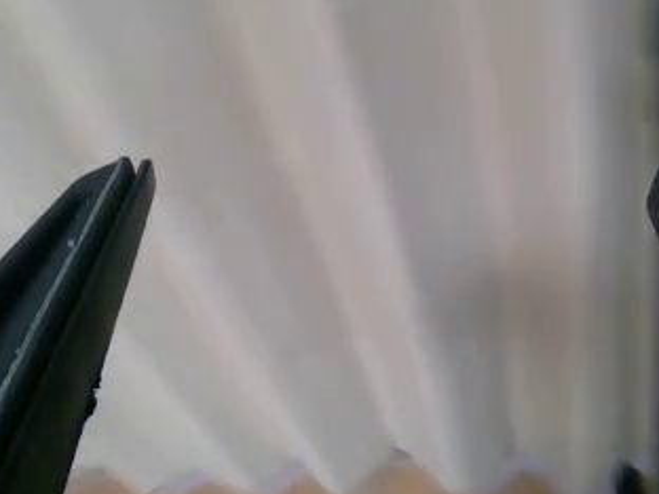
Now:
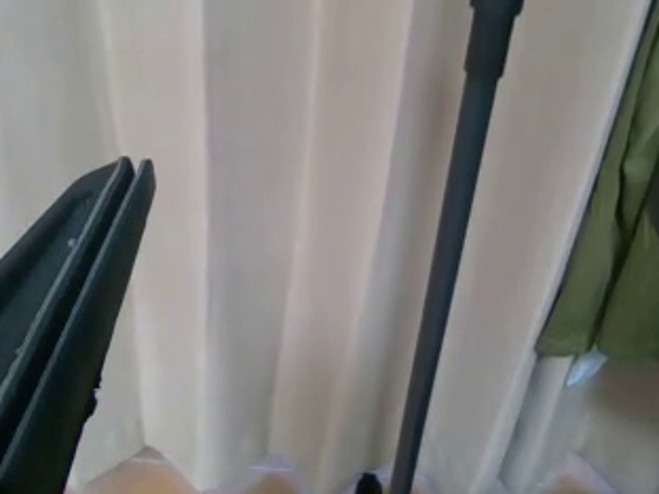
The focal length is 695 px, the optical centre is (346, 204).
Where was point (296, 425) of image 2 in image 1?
[538, 426]
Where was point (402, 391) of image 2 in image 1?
[647, 385]
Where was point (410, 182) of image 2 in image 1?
[615, 191]
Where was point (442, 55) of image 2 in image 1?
[626, 53]
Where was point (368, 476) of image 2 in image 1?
[626, 466]
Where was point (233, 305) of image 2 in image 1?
[448, 333]
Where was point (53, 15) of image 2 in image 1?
[217, 106]
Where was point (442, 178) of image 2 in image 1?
[652, 176]
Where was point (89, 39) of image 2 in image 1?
[254, 116]
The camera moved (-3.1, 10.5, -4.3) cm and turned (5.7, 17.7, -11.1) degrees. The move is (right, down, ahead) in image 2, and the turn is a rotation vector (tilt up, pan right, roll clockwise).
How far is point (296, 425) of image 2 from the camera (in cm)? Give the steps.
Same point in image 1: (538, 426)
Lens distortion: small
Without the rotation = (538, 426) rotated by (-5.7, -17.7, 11.1) degrees = (270, 511)
Parallax in y = 511 - 425 = 86 px
Pixels from centre = 511 - 204 = 307 px
Depth = (focal length * move down - pixels from centre * move ahead) / parallax = (695 * 10.5 - 307 * (-4.3)) / 86 = (7297.5 - (-1320.1)) / 86 = 8617.6 / 86 = 100.2 cm
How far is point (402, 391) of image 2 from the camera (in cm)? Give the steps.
Same point in image 1: (647, 385)
Lens distortion: small
Without the rotation = (647, 385) rotated by (-5.7, -17.7, 11.1) degrees = (378, 478)
Parallax in y = 478 - 391 = 87 px
Pixels from centre = 478 - 204 = 274 px
Depth = (focal length * move down - pixels from centre * move ahead) / parallax = (695 * 10.5 - 274 * (-4.3)) / 87 = (7297.5 - (-1178.2)) / 87 = 8475.7 / 87 = 97.4 cm
